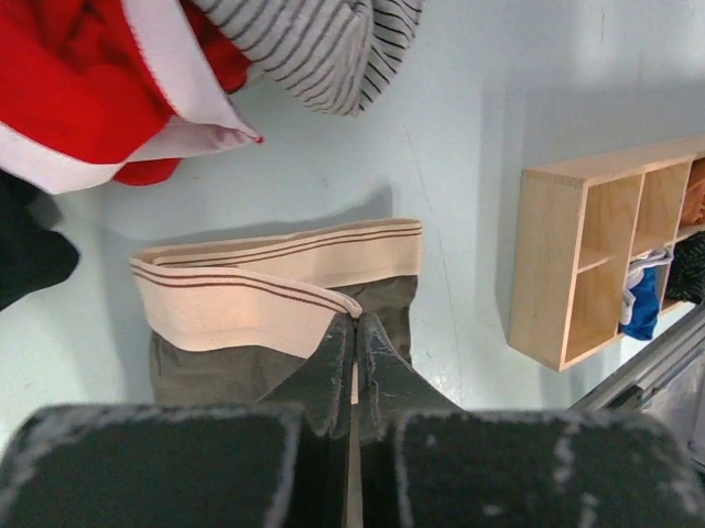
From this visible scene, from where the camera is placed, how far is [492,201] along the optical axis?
35.8 centimetres

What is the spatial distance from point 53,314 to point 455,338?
0.906 feet

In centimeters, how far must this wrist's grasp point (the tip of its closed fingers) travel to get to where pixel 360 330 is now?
2.3

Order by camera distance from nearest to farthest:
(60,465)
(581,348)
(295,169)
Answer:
(60,465), (295,169), (581,348)

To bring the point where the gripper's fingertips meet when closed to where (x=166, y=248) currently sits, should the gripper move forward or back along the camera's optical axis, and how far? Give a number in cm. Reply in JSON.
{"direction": "forward", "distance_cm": 8.7}

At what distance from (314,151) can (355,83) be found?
58 mm

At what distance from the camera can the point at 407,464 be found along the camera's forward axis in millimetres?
33

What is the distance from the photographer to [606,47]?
0.377m

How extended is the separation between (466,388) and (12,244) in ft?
1.132

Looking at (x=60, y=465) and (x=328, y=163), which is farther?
(x=328, y=163)

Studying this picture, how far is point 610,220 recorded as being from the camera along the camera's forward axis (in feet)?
1.288

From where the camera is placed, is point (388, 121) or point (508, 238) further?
point (508, 238)

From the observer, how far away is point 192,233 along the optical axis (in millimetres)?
244

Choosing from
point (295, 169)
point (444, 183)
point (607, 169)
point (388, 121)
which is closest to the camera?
point (295, 169)

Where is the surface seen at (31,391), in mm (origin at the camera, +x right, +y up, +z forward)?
(-151, -60, 225)

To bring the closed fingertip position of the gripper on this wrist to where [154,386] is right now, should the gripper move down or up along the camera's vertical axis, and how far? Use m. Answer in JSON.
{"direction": "down", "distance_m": 0.046}

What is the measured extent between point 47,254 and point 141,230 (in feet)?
0.160

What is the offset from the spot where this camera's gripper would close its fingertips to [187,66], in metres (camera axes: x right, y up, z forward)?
(-0.059, 0.088, 0.016)

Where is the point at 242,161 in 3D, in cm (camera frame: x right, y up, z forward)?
(-5.7, 5.3, 24.7)

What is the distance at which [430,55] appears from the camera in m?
0.289

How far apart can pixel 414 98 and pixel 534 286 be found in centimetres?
18.7

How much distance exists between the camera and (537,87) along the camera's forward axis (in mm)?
347

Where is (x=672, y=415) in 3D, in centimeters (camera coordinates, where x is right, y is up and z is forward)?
(48.8, -23.1, 70.5)

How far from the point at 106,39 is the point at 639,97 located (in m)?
0.441

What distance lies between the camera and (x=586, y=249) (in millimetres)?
413

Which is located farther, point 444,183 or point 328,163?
point 444,183

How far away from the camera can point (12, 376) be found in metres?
0.219
